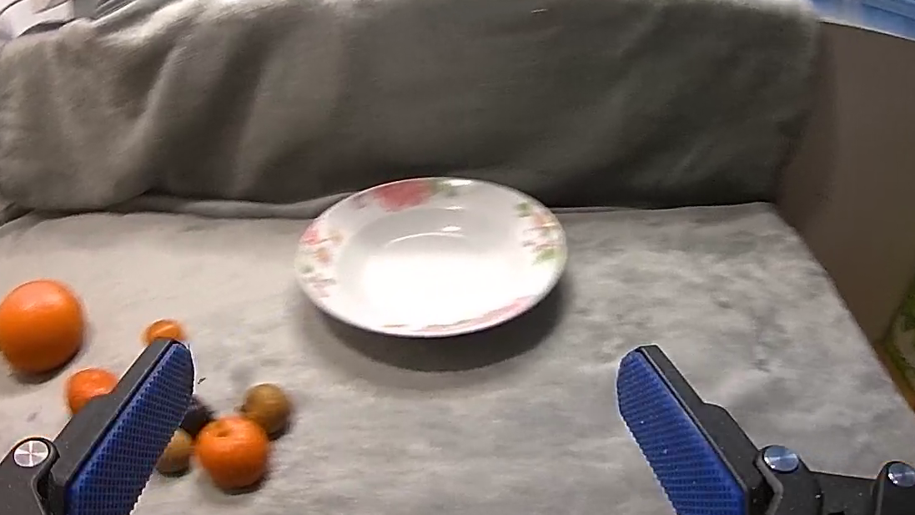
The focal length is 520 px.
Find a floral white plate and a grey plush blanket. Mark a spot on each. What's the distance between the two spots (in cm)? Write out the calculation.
Floral white plate: pixel (419, 254), depth ≈ 37.9 cm
Grey plush blanket: pixel (279, 85), depth ≈ 40.5 cm
Difference across the image ≈ 17.5 cm
Depth difference = 40.5 − 37.9 = 2.6 cm
Distance = √(difference across the image² + depth difference²) = √(17.5² + 2.6²) = 17.7 cm
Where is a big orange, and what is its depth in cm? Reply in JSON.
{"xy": [38, 319], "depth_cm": 27.8}
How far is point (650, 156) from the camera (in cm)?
39.8
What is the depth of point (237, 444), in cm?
21.8
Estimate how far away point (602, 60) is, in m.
0.367
